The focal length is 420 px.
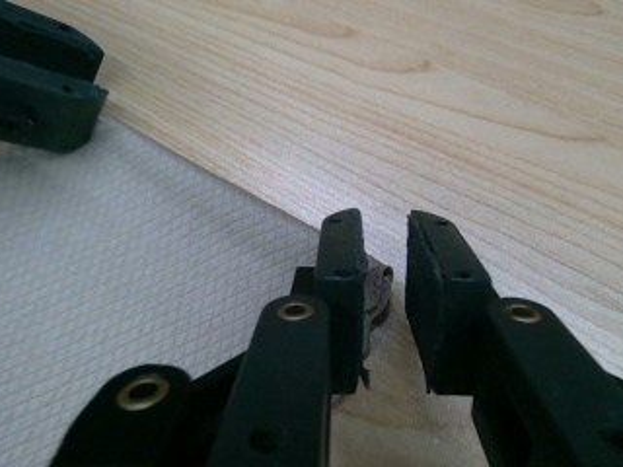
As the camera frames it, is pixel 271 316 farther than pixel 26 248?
No

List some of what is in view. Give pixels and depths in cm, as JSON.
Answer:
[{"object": "cloth", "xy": [102, 283], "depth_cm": 10.9}]

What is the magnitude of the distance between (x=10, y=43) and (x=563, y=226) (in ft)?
0.576

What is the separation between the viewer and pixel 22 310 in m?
0.108

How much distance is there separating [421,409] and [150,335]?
0.068 meters

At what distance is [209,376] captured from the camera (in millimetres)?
64

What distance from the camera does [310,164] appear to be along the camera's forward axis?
138mm

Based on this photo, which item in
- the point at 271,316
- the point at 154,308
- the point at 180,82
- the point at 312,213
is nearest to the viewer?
the point at 271,316

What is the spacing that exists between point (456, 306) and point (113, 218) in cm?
10.9

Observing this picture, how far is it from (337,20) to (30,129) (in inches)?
4.44

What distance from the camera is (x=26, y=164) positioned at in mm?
147

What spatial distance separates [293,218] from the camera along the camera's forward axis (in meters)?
0.125

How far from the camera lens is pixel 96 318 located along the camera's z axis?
0.104 m

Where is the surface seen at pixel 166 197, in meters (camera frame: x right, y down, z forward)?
(-0.045, -0.011, 0.137)

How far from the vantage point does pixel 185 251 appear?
0.128 meters

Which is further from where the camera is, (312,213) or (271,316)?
(312,213)

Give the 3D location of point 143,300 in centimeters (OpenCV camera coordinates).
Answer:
(-4.0, 1.6, 10.5)

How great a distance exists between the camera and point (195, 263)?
126 mm
